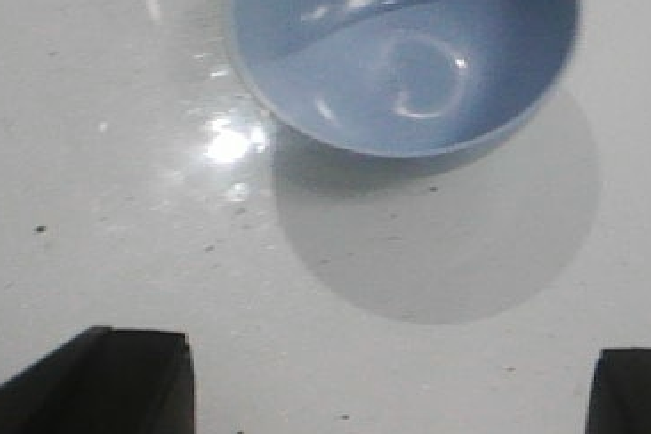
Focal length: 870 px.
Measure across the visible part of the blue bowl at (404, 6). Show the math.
True size ≈ 13.1 cm
Edge pixels: (228, 14), (577, 14)
Size in pixels = 577 - 228 = 349 px
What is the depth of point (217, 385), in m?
0.32
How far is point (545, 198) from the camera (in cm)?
35.7
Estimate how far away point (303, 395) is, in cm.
32.0
